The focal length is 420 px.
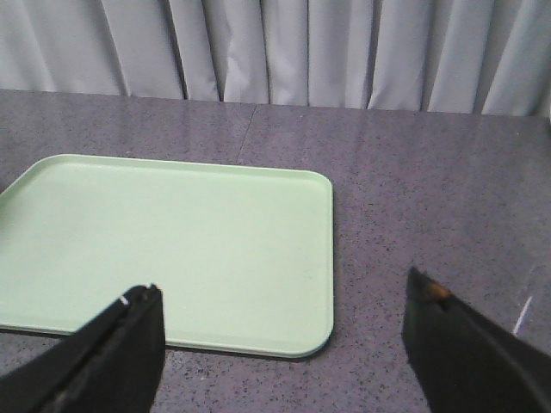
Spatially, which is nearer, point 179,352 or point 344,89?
point 179,352

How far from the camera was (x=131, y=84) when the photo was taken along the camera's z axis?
0.759m

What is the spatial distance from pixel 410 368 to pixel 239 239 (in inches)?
7.94

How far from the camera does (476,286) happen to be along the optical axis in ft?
1.302

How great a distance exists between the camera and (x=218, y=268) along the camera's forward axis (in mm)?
410

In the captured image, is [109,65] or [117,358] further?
[109,65]

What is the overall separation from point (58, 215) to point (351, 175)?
0.355m

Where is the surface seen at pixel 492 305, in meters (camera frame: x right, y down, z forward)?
(0.194, 0.096, 0.379)

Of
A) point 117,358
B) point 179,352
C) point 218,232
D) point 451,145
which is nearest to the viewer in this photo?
point 117,358

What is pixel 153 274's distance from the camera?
1.314ft

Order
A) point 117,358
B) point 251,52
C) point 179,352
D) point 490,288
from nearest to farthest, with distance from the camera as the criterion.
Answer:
point 117,358, point 179,352, point 490,288, point 251,52

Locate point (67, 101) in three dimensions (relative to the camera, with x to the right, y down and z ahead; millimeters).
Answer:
(-358, -165, 747)

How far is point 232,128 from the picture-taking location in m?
0.671

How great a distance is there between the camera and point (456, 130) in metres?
0.666

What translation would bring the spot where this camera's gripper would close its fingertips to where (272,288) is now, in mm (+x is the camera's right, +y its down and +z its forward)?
(-3, 53, 273)

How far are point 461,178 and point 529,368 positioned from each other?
20.66 inches

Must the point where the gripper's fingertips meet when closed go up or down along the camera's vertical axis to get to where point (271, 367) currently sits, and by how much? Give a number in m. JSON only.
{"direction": "down", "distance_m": 0.099}

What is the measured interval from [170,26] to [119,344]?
70.1cm

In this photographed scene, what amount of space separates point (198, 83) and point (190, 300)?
47.3cm

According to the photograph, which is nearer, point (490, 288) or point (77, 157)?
point (490, 288)

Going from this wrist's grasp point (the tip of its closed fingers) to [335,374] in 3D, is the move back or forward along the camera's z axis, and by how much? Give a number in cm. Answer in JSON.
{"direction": "forward", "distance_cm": 20.6}

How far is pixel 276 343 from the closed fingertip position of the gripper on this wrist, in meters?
0.241

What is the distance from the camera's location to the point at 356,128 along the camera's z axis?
673 millimetres

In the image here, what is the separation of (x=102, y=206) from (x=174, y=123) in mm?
239

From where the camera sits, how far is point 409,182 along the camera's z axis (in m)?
0.542

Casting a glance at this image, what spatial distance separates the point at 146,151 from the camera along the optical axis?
60.6 centimetres

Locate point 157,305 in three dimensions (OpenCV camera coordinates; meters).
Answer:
(-0.030, 0.028, 0.111)
